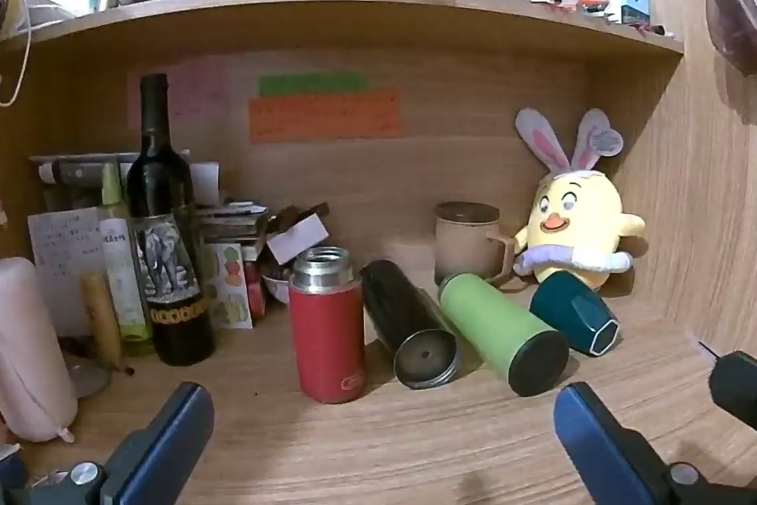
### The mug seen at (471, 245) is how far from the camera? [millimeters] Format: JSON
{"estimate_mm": 526}

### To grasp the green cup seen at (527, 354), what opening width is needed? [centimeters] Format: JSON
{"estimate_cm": 6}

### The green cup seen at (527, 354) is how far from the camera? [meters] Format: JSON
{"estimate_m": 0.32}

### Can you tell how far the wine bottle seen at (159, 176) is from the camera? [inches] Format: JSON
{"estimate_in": 13}

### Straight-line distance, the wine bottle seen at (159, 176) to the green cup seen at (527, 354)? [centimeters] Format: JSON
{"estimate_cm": 37}

